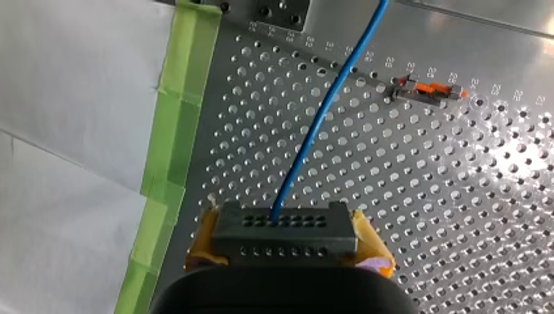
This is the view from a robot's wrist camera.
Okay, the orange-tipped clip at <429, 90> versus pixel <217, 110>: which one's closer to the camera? orange-tipped clip at <429, 90>
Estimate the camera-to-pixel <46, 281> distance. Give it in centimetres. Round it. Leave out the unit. 51
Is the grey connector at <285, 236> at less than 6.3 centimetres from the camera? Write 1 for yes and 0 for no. 0
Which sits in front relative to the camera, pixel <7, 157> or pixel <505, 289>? pixel <505, 289>
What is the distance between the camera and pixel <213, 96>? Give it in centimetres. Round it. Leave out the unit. 42
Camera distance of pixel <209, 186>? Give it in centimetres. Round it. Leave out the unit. 43
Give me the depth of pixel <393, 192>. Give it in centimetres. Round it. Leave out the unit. 40
